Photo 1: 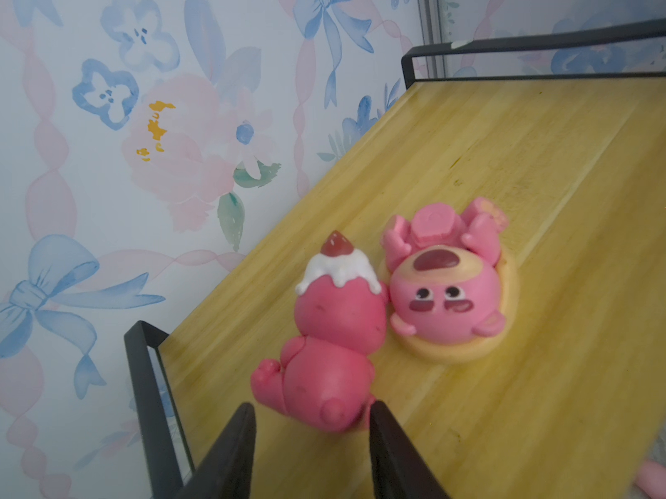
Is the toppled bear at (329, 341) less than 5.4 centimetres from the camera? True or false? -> false
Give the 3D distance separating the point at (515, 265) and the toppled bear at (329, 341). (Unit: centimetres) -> 7.4
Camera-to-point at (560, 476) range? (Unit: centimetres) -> 8.6
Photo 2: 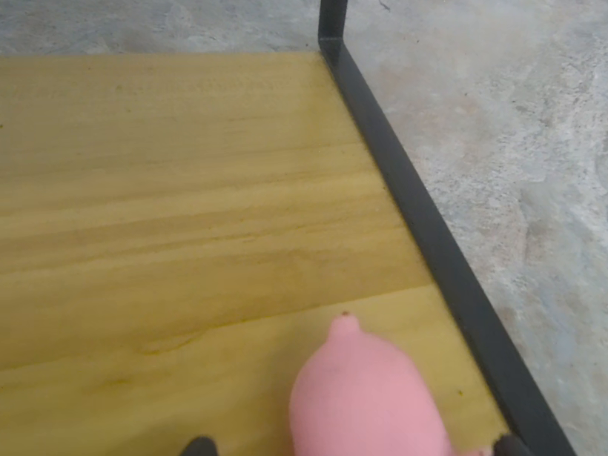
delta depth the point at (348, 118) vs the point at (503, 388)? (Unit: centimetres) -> 6.5
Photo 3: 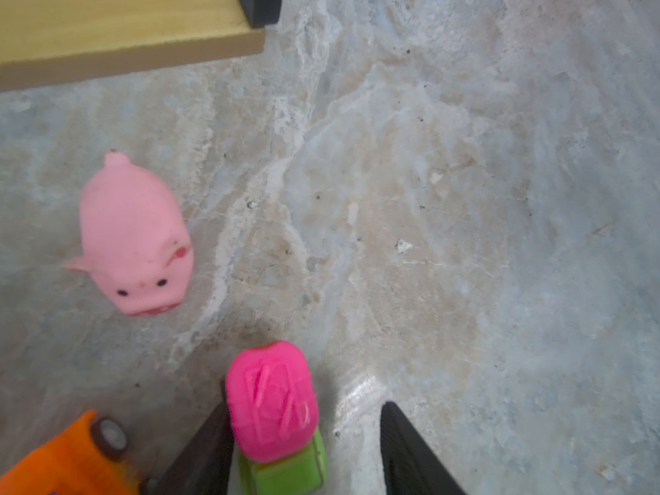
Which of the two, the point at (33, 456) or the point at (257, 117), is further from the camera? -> point at (257, 117)
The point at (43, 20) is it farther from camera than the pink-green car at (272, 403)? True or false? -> true
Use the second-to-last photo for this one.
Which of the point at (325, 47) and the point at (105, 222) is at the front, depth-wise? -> point at (105, 222)
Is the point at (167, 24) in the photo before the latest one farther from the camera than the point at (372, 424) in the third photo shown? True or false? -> true
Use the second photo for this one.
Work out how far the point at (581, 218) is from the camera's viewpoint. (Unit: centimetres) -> 18.8
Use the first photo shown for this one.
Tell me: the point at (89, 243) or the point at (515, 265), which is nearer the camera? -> point at (515, 265)
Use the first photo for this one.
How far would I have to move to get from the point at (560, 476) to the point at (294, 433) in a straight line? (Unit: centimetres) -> 9.1
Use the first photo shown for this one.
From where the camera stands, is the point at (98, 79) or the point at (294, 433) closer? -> point at (294, 433)
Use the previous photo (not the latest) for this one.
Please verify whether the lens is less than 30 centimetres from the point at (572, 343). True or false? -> true
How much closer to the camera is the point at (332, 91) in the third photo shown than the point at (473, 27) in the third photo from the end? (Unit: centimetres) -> 46.0
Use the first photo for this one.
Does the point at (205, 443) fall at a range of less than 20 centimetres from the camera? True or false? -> true
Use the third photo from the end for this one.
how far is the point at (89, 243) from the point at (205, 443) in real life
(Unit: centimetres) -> 30.7
